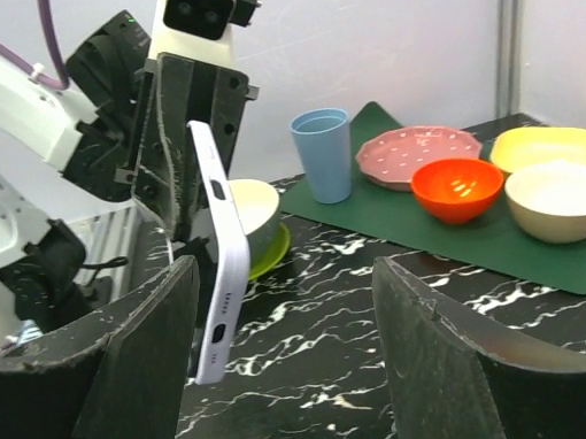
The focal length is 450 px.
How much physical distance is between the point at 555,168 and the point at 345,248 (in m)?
0.279

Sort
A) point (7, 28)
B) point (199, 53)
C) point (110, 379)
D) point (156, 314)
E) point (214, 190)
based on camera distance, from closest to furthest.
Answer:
1. point (110, 379)
2. point (156, 314)
3. point (214, 190)
4. point (199, 53)
5. point (7, 28)

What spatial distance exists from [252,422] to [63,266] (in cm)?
26.5

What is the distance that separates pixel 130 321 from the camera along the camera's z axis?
0.091m

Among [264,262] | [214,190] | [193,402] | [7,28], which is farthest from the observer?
[7,28]

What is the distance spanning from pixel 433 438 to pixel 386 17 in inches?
30.04

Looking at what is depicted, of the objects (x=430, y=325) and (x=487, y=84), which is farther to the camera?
(x=487, y=84)

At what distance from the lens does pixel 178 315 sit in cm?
12.0

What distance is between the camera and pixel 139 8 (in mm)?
663

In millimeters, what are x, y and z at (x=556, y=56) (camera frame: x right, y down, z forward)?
(424, -262, 712)

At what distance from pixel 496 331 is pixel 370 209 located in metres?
0.587

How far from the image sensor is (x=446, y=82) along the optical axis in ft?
2.682

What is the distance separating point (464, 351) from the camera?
73 mm

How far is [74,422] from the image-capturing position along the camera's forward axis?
64mm

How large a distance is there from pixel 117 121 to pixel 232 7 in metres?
0.151

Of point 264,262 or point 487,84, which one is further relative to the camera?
point 487,84

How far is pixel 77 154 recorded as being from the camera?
384 mm

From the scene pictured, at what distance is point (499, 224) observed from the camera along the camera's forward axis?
1.899 ft

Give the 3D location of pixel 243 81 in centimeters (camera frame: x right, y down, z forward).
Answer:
(-3.4, -9.4, 30.1)

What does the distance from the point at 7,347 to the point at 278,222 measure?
0.386 metres

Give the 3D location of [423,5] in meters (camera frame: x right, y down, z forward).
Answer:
(0.217, -0.357, 0.737)

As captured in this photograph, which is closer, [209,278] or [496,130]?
[209,278]

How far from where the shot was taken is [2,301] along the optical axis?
666mm
